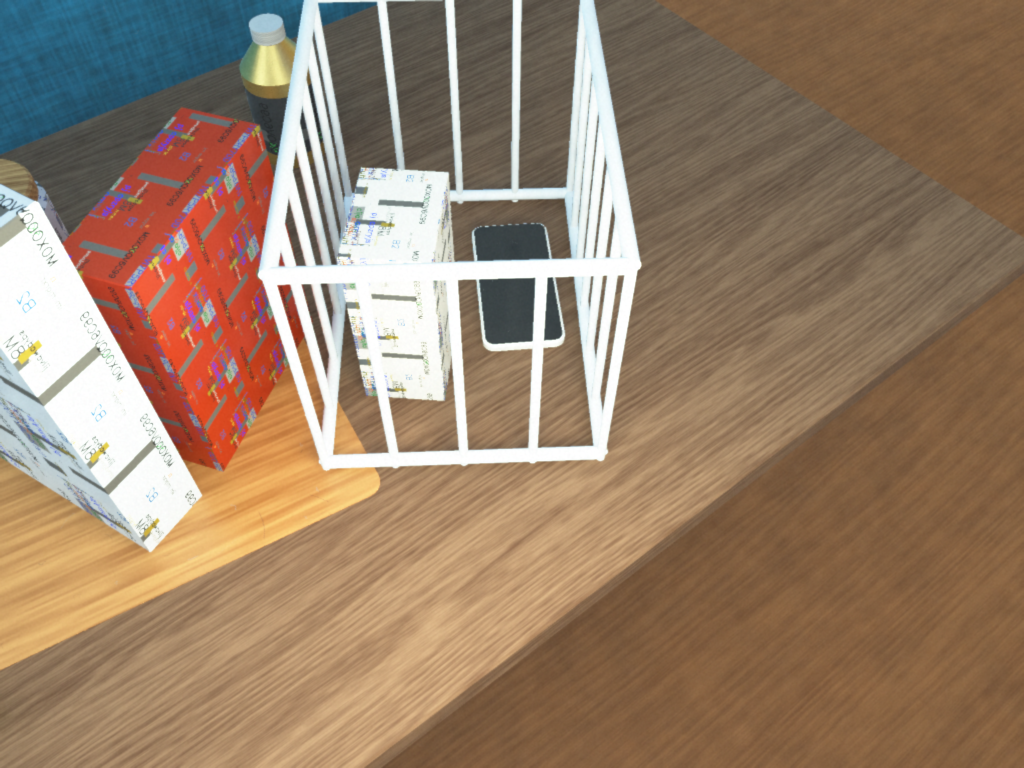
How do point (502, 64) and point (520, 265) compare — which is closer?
point (520, 265)

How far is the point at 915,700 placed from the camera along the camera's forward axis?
1243 mm

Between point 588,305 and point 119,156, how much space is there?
0.505 meters

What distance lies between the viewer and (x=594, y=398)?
709mm

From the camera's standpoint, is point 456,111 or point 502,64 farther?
point 502,64

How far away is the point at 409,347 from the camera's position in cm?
67.0

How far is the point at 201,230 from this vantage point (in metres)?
0.569

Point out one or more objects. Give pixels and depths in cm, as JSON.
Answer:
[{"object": "phone", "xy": [514, 295], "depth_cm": 78.1}]

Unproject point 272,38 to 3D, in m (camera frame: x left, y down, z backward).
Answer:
(0.214, -0.308, -0.796)

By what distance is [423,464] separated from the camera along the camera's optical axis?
0.681 m

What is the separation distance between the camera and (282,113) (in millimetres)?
838

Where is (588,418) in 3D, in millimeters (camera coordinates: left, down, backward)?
(-61, 28, -716)

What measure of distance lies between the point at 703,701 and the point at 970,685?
0.380 m

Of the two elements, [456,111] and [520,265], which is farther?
[456,111]

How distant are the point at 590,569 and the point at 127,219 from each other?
38.5cm

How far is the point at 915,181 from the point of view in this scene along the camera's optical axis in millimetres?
886

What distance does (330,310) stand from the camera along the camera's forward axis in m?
0.781

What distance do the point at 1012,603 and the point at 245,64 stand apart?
127.3cm
